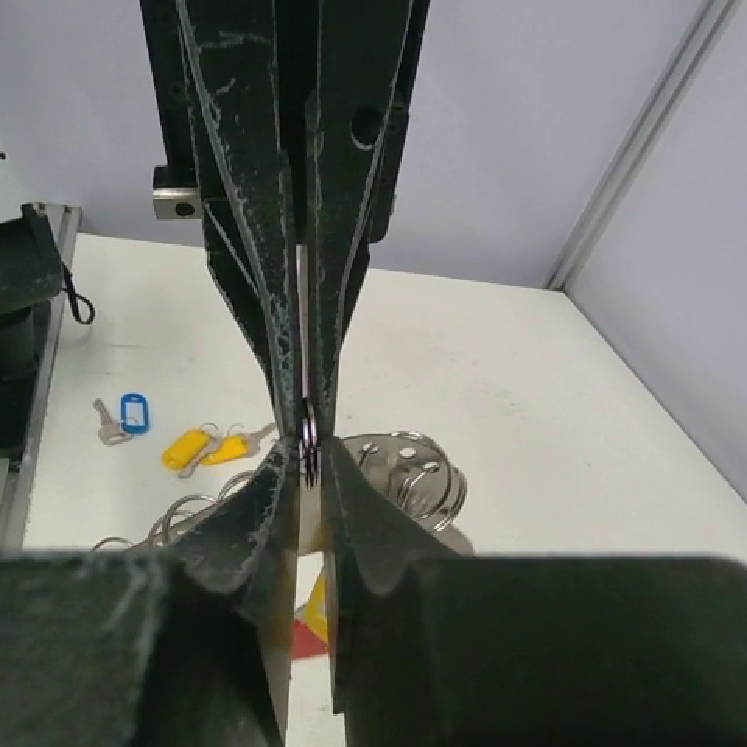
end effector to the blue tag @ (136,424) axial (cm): 21.0
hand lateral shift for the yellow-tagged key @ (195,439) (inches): 3.9 to the left
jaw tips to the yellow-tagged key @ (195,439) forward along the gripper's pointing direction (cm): 20.0
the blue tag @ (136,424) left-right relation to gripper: left
